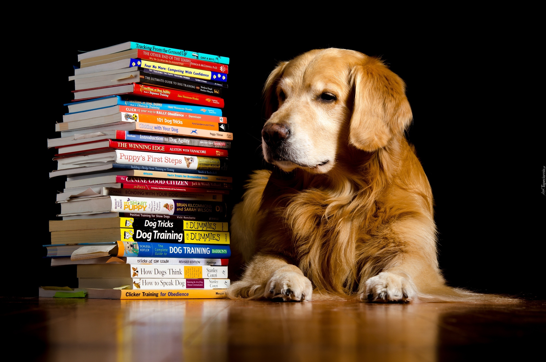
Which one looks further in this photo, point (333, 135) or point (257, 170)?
point (257, 170)

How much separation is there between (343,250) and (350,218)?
6.0 inches

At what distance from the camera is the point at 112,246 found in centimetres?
225

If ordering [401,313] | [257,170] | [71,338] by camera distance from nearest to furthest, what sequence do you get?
[71,338] → [401,313] → [257,170]

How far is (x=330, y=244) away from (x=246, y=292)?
0.43 metres

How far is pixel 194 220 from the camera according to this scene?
252 centimetres

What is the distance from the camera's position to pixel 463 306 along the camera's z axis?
1828 mm

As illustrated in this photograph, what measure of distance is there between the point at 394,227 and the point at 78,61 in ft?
5.57

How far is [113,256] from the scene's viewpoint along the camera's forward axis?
7.39 ft

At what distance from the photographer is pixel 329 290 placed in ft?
7.65

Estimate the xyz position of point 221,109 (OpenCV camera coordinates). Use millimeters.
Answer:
(-262, -361, 2668)

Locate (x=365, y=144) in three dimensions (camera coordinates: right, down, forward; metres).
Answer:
(0.41, -0.16, 2.35)

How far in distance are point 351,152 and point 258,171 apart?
106cm

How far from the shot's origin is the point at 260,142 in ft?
9.82

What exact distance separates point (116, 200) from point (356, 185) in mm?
1077

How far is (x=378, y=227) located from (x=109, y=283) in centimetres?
120

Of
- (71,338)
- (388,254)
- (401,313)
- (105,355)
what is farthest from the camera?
(388,254)

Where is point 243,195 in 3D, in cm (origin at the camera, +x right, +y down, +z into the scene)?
(-18, 9, 327)

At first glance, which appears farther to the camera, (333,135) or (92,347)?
(333,135)

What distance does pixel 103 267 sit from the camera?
234 centimetres

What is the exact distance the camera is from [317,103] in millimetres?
2463

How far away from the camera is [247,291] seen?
2262 millimetres

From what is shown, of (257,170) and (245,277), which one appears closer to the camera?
(245,277)
